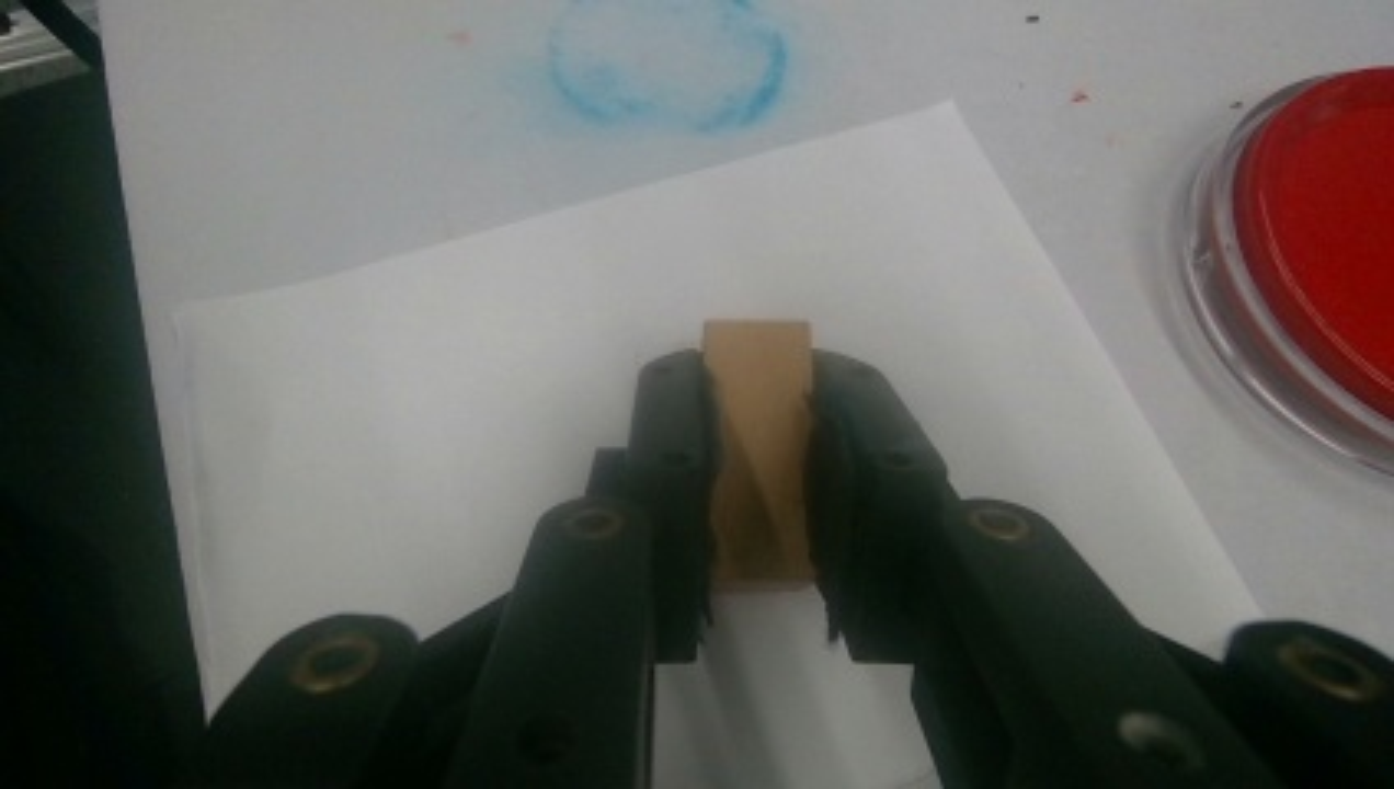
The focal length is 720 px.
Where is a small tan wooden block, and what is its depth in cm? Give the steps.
Position in the image: (757, 353)
Edge pixels: (757, 323), (761, 586)
Size in pixels = sqrt((761 - 757)^2 + (586 - 323)^2) = 263 px
True size ≈ 3.6 cm
Distance = focal length * true size / size in pixels = 720 * 3.6 / 263 = 9.9 cm
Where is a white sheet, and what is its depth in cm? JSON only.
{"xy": [412, 386], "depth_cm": 11.9}
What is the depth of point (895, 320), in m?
0.126
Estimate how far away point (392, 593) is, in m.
0.108
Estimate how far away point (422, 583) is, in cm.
10.8
